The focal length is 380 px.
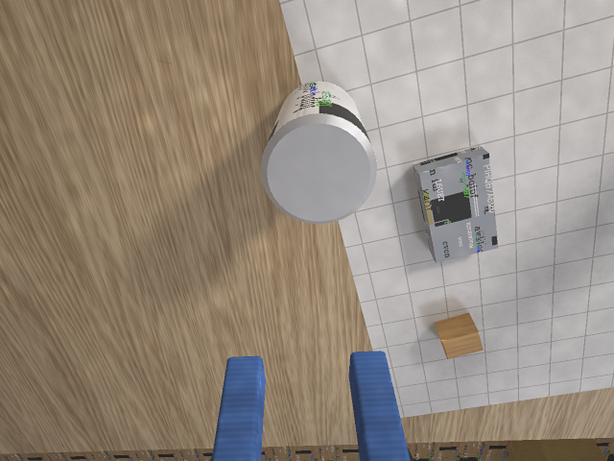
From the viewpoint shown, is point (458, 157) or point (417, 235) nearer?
point (458, 157)

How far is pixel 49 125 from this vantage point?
1.081 feet

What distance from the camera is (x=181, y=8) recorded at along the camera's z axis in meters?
0.284

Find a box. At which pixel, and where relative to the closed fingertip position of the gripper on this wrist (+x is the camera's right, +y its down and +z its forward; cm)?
[458,204], offset (13.0, -5.9, 22.8)

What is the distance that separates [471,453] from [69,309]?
2.155m

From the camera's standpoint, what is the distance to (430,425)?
515 millimetres

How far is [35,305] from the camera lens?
16.93 inches

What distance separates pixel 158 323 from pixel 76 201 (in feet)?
0.525

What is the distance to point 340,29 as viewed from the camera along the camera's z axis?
288 millimetres

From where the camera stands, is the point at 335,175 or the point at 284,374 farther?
the point at 284,374

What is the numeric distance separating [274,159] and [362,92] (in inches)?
5.36

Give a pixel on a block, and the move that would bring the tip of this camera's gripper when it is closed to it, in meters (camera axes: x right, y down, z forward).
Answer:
(459,335), offset (0.157, 0.072, 0.294)

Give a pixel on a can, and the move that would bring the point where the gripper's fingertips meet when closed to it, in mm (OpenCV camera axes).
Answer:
(318, 156), offset (7, -77, 108)

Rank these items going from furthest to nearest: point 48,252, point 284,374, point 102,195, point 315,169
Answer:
point 284,374
point 48,252
point 102,195
point 315,169

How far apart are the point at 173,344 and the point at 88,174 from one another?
21.6 cm

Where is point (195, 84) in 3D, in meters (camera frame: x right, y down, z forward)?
(-0.090, -0.118, 0.310)

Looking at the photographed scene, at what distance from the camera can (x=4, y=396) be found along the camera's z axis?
50.9 centimetres

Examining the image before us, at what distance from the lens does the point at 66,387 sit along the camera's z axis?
49.7 centimetres

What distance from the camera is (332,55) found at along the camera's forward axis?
296 mm

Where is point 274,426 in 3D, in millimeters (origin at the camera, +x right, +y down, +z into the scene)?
(-44, 268, 525)
